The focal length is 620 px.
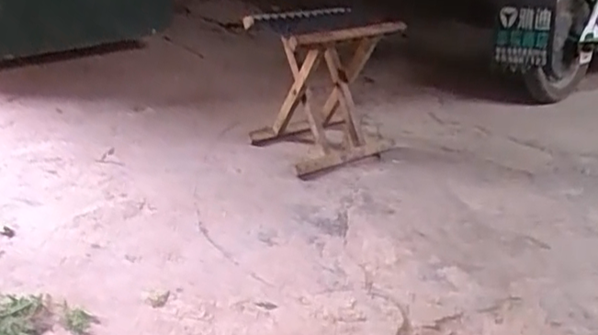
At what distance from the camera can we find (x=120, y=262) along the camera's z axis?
47.38 inches

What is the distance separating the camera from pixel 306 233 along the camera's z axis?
126.3 centimetres

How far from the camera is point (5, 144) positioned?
1.597 metres

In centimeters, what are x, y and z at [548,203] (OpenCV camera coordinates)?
(58.9, 8.4, 145.0)

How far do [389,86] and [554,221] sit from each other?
31.72 inches

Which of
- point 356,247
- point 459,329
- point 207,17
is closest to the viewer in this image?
point 459,329

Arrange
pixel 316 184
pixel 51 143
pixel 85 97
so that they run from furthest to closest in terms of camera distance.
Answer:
pixel 85 97 → pixel 51 143 → pixel 316 184

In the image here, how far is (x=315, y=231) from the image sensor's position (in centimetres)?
126.8

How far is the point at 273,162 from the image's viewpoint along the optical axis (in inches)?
59.10

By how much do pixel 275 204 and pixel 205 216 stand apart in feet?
0.501

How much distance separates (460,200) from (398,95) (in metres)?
0.693

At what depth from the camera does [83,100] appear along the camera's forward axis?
1816 millimetres

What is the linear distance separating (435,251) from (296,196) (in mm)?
326

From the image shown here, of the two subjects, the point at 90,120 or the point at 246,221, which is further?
the point at 90,120

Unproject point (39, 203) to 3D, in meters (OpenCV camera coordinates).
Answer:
(-0.591, 0.082, 1.430)

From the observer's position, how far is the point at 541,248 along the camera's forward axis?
127.1 centimetres

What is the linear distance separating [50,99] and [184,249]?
0.774 meters

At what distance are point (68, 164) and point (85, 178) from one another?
0.218 ft

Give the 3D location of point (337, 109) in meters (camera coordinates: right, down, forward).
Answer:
(0.105, -0.157, 1.687)

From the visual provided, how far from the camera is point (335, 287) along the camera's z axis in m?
1.116

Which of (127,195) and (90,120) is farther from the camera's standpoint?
(90,120)

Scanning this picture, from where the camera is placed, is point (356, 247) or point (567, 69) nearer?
point (356, 247)

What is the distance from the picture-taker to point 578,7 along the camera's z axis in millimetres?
2193
